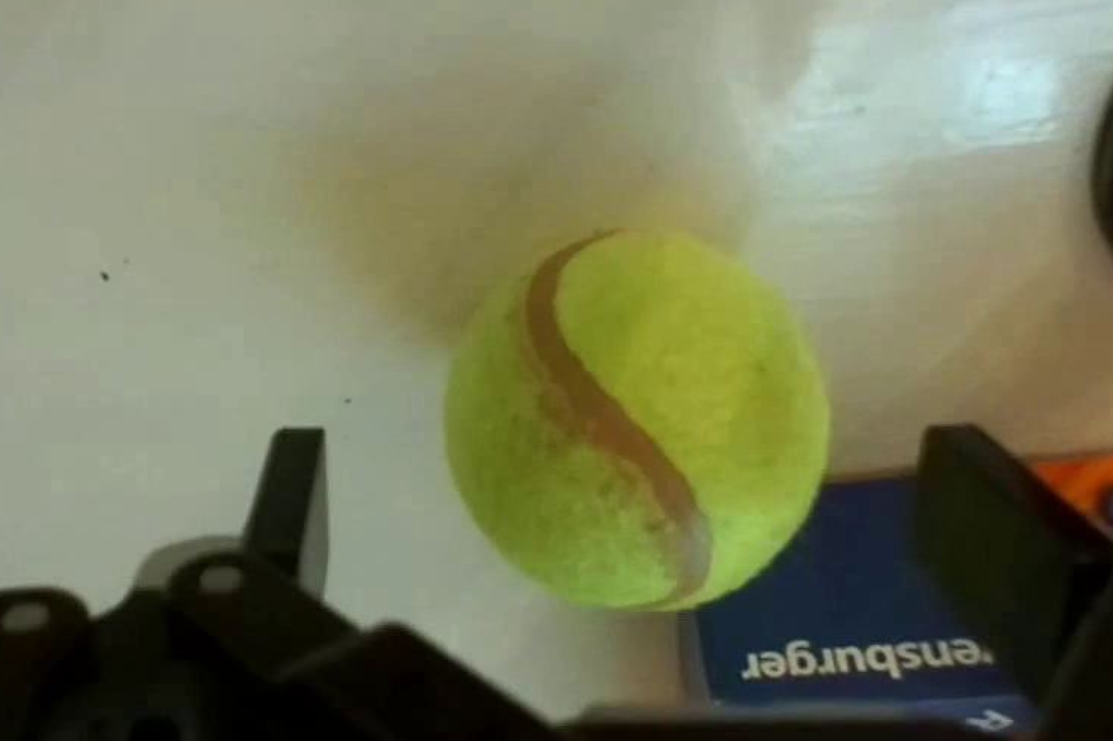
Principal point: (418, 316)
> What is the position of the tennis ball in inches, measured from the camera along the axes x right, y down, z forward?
(1.2, 0.4, 6.2)
